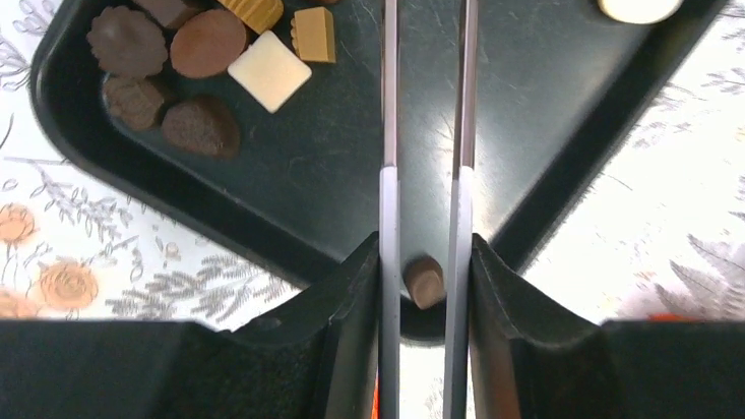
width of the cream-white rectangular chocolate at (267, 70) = 2.7 cm
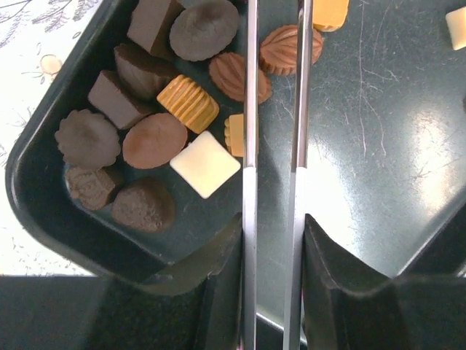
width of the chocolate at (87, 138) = 2.9 cm
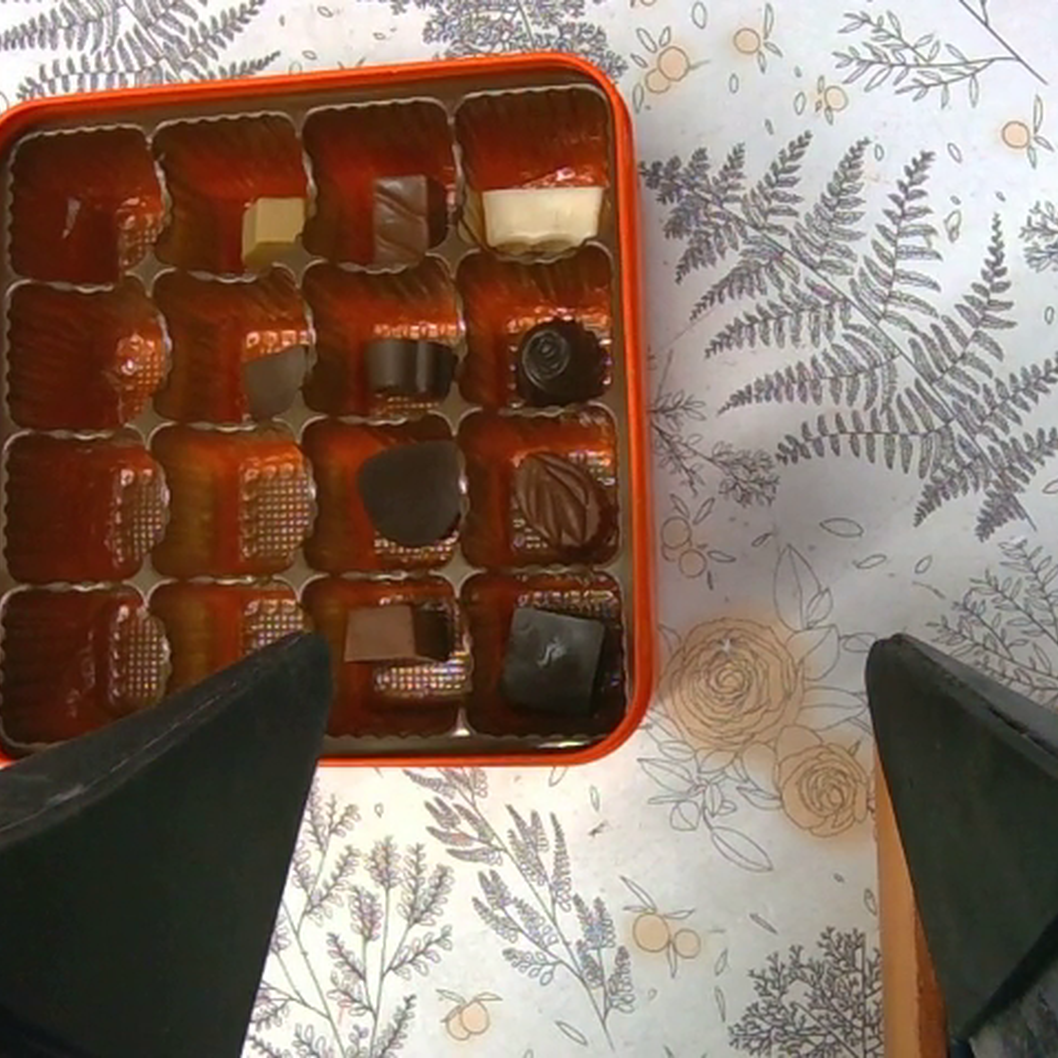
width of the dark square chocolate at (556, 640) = 2.6 cm
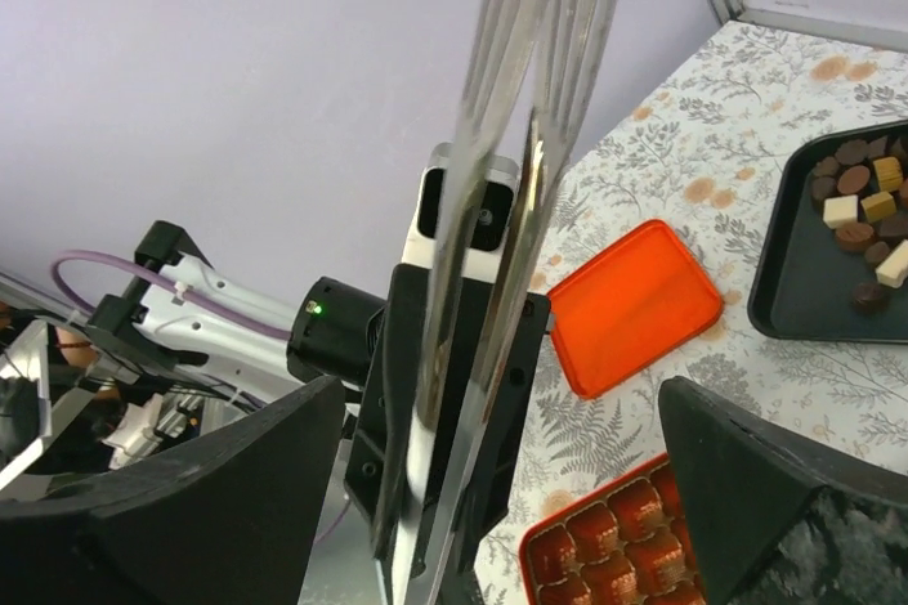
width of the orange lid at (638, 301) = 18.9 cm
